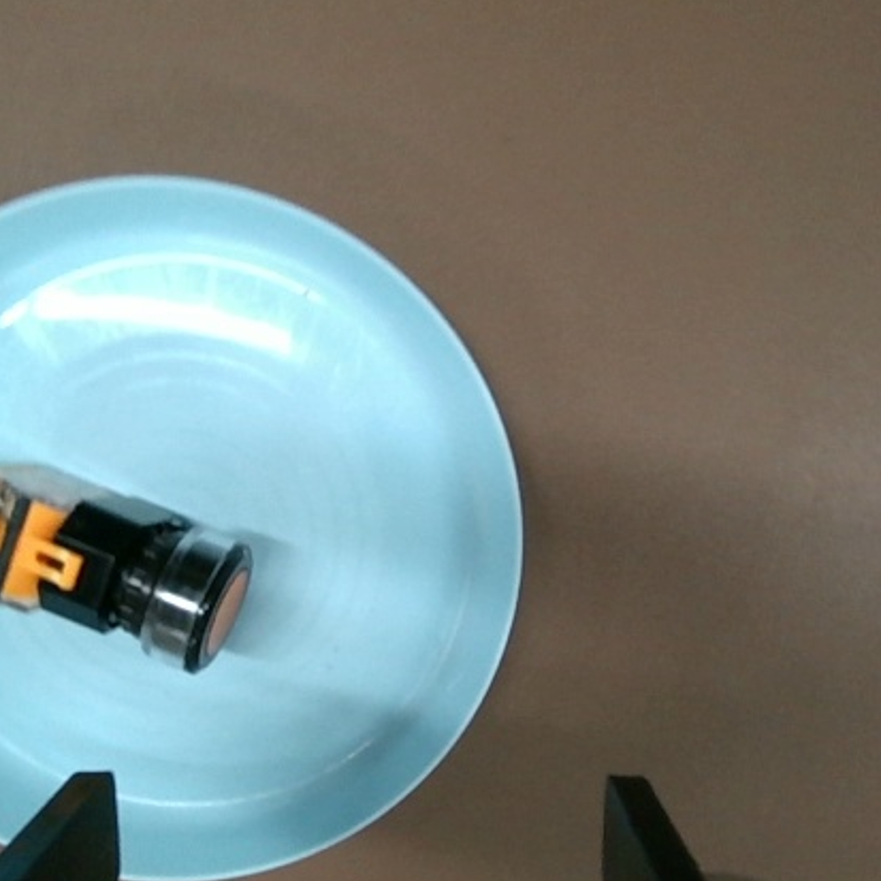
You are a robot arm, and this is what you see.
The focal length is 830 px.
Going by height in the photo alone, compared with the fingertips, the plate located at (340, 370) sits higher.
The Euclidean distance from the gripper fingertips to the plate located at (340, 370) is 4.6 in.
